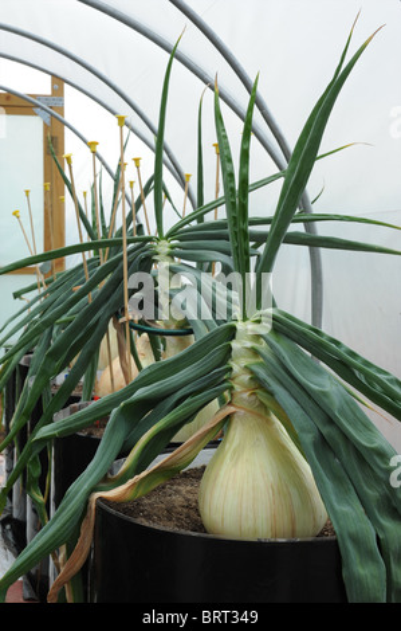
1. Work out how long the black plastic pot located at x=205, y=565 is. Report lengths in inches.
Best guess, 14.2 in.
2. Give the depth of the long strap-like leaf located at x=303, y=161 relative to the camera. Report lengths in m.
Depth: 1.756 m.
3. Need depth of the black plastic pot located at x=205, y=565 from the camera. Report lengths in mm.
Depth: 1698 mm.
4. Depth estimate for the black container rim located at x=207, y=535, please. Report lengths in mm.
Looks like 1706 mm.
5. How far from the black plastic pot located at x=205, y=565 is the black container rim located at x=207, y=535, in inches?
About 1.7 in, straight-line.
